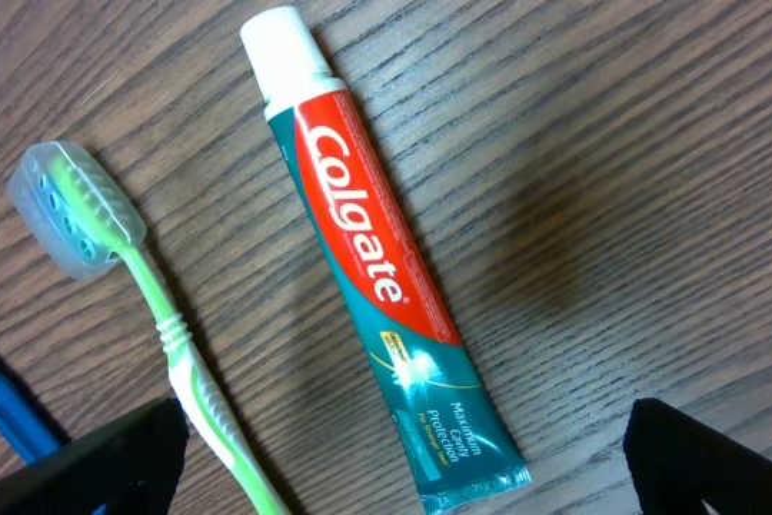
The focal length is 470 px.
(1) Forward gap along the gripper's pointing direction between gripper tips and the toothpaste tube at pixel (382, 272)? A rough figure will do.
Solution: 0.03 m
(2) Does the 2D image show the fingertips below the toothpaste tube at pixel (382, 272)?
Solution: yes
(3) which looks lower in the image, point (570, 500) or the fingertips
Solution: point (570, 500)
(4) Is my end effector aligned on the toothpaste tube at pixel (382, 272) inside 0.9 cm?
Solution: no
